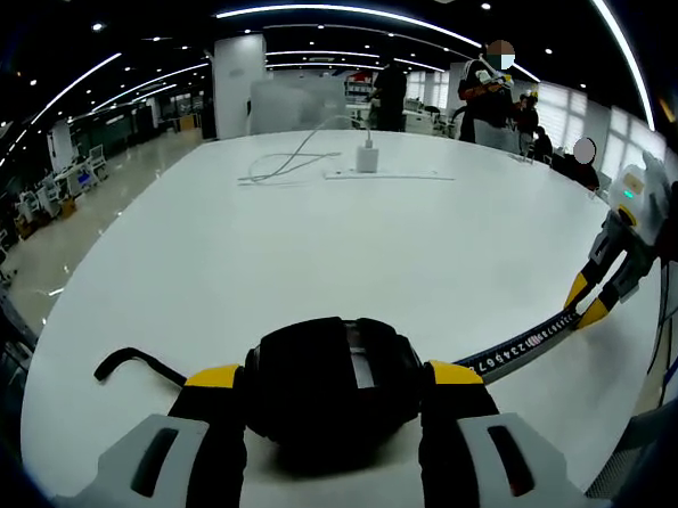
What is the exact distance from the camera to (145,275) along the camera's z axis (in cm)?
22.5

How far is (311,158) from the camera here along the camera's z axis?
56.2cm

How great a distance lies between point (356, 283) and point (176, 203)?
1.232 ft

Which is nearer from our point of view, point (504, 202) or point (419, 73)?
point (504, 202)

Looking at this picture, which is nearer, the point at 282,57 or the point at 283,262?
the point at 283,262

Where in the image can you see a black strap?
(130, 353)

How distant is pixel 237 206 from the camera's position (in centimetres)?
35.6

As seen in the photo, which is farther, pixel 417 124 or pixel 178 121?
pixel 178 121

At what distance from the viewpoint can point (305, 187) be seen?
0.416m

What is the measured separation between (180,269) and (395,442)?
0.270 metres

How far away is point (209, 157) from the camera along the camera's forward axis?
622 mm

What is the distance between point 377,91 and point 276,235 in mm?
2894

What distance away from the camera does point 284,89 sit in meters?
0.891

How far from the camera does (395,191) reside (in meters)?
0.416

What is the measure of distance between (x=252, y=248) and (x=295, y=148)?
1.600ft

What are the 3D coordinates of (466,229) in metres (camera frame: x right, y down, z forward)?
(0.190, -0.037, 0.325)

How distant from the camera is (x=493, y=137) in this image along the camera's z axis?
43.71 inches

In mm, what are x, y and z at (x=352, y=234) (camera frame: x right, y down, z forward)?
(17, -25, 300)
